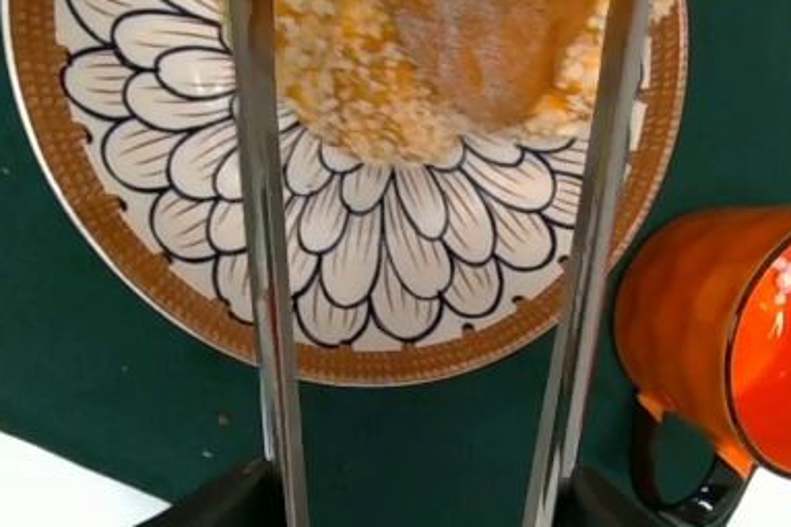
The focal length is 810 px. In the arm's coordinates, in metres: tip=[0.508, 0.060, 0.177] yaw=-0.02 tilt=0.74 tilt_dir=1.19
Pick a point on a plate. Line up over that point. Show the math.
Plate: pixel (389, 288)
Spot straight below the gripper: (317, 364)
Error right in the image: about 0.027 m
Error up in the image: about 0.024 m
Image right, in the arm's axes = (cos(yaw), sin(yaw)) = (cos(-0.02), sin(-0.02)) = (1.000, -0.020)
Image up, in the arm's axes = (-sin(yaw), cos(yaw)) = (0.020, 1.000)
Move = error right * image right + error up * image up = 0.027 * (1.000, -0.020) + 0.024 * (0.020, 1.000) = (0.027, 0.023) m
Goal = tip + move = (0.508, 0.060) + (0.027, 0.023) = (0.535, 0.083) m
Length of the move = sqrt(0.027^2 + 0.023^2) = 0.035 m
Lined up before moving (within 0.02 m)? 0.035 >= 0.02, so no
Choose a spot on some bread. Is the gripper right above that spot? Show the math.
Bread: pixel (451, 7)
Spot straight below the gripper: (317, 364)
Error right in the image: about 0.016 m
Error up in the image: about 0.089 m
Image right, in the arm's axes = (cos(yaw), sin(yaw)) = (cos(-0.02), sin(-0.02)) = (1.000, -0.020)
Image up, in the arm's axes = (-sin(yaw), cos(yaw)) = (0.020, 1.000)
Move = error right * image right + error up * image up = 0.016 * (1.000, -0.020) + 0.089 * (0.020, 1.000) = (0.018, 0.089) m
Goal = tip + move = (0.508, 0.060) + (0.018, 0.089) = (0.526, 0.149) m
Length of the move = sqrt(0.018^2 + 0.089^2) = 0.091 m
Lined up (within 0.02 m)? 0.091 >= 0.02, so no
